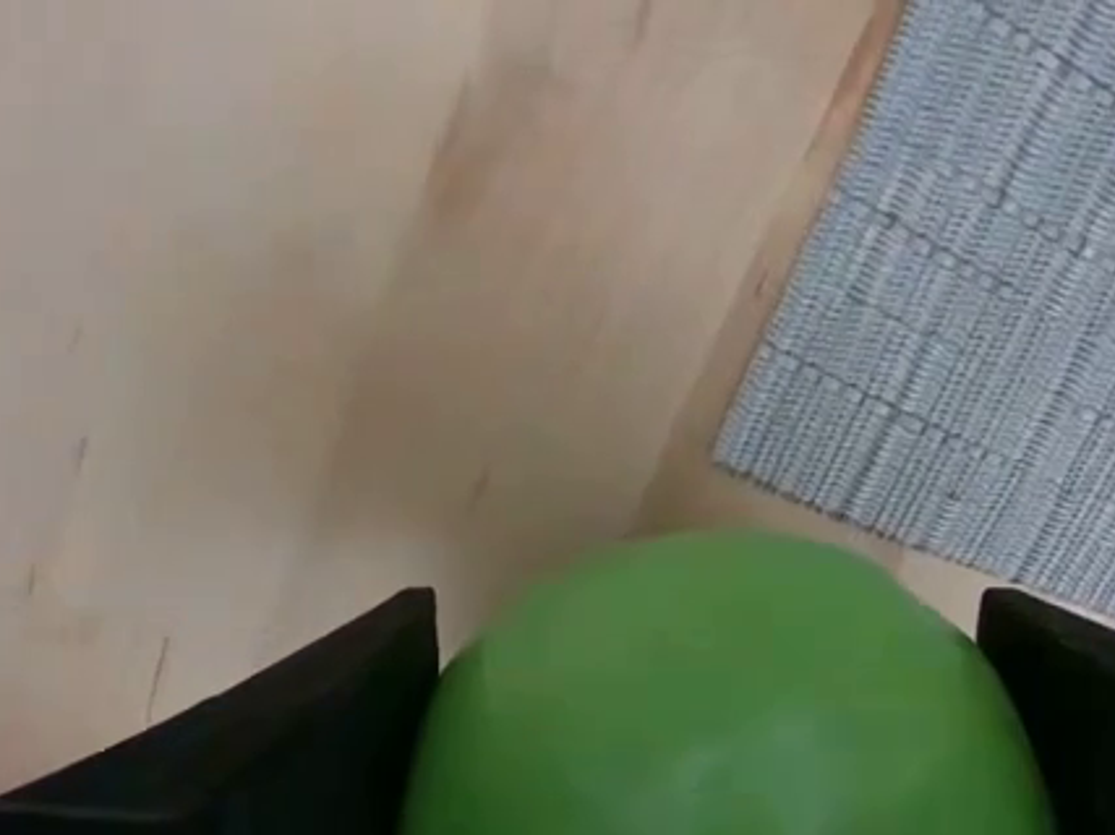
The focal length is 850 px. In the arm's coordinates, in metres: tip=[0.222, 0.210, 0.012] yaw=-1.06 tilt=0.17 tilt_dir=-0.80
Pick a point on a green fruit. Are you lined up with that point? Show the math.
Green fruit: at (724, 758)
Where the gripper would land: (723, 618)
Error right in the picture: about -0.010 m
Error up in the picture: about 0.007 m, after correcting for the viewing angle (in raw pixels, the point is below the landing spot)
Picture right, in the arm's axes = (cos(yaw), sin(yaw)) = (cos(-1.06), sin(-1.06)) = (0.489, -0.872)
Picture up, in the arm's axes = (-sin(yaw), cos(yaw)) = (0.872, 0.489)
Move = error right * picture right + error up * picture up = -0.010 * (0.489, -0.872) + 0.007 * (0.872, 0.489) = (0.001, 0.012) m
New position = tip + move = (0.222, 0.210) + (0.001, 0.012) = (0.223, 0.222) m
Length of the move = sqrt(0.001^2 + 0.012^2) = 0.012 m
Lined up (within 0.02 m)? 0.012 < 0.02, so yes
